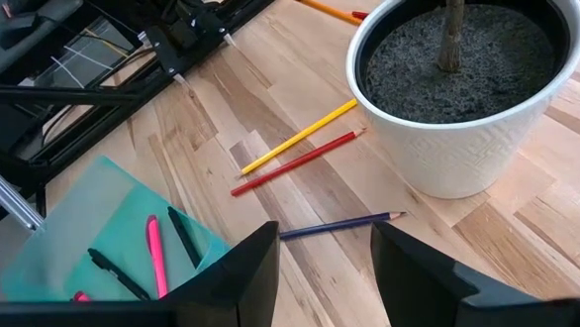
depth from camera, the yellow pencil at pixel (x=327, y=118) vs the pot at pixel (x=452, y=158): farther
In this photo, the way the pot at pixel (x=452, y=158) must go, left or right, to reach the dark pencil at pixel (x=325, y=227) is left.
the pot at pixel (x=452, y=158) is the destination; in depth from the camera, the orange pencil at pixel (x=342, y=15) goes closer
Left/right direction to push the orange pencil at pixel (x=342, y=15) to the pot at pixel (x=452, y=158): right.
